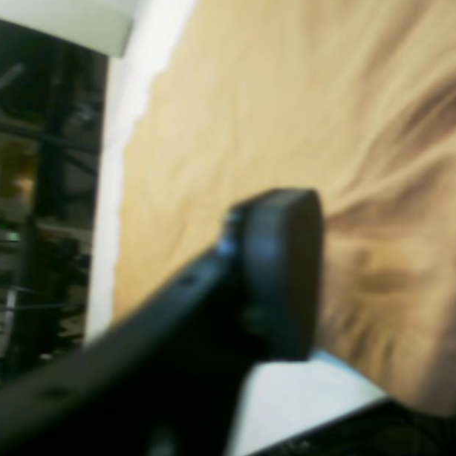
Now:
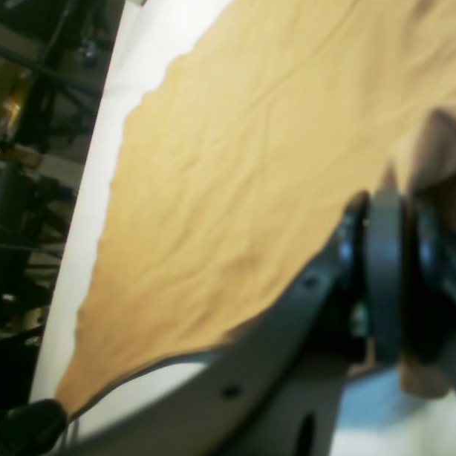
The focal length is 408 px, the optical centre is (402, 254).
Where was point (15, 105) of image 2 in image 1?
[26, 181]
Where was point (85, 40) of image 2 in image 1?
[80, 104]
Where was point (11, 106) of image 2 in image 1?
[23, 182]
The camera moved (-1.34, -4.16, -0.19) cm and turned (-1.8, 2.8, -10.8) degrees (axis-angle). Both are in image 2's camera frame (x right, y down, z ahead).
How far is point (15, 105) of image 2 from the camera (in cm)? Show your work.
Match in image 1: (26, 181)
Lens distortion: too large to triangulate
Depth ≈ 104.8 cm
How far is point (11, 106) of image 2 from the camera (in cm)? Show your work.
Match in image 1: (23, 182)
Lens distortion: too large to triangulate
Depth ≈ 106.5 cm
